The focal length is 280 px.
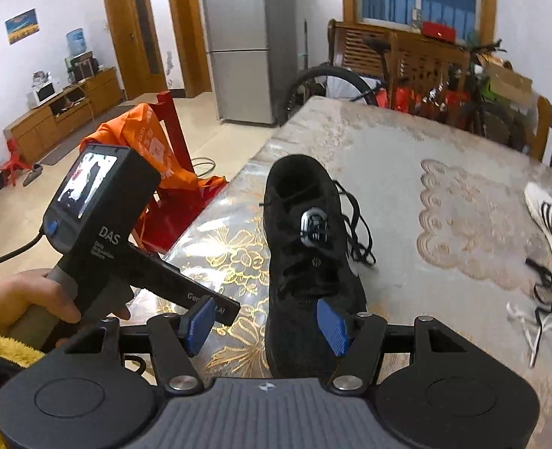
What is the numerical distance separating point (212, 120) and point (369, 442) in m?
2.712

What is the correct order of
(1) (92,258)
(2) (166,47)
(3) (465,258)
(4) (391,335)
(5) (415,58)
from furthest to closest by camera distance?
(2) (166,47) → (5) (415,58) → (3) (465,258) → (1) (92,258) → (4) (391,335)

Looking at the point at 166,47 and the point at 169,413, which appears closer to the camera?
the point at 169,413

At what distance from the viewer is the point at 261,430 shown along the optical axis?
0.041 metres

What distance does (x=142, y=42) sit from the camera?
2794 mm

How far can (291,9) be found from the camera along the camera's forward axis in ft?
6.049

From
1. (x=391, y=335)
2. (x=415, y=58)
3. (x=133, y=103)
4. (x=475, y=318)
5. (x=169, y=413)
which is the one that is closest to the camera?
(x=169, y=413)

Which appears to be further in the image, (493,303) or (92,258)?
(493,303)

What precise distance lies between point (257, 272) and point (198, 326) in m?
0.250

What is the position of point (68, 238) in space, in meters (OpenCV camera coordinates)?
(-0.117, 0.007, 0.126)

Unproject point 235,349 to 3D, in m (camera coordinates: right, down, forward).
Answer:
(-0.042, 0.131, 0.271)

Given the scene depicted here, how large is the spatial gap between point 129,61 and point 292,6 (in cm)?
247.3

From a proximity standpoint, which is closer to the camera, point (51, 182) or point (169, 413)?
point (169, 413)

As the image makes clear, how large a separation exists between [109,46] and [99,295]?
164.64 inches

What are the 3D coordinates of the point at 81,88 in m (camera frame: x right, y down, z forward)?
(-2.448, -1.763, 2.610)

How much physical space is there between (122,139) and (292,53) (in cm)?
196.3

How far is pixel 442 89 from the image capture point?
1.235 m

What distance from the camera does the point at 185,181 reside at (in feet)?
2.921

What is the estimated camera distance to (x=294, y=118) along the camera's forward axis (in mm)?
659

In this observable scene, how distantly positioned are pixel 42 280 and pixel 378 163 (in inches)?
20.91

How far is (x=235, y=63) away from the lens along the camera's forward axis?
6.377 ft

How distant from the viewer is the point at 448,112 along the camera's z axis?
1.332 metres

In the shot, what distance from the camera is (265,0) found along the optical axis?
1521 millimetres
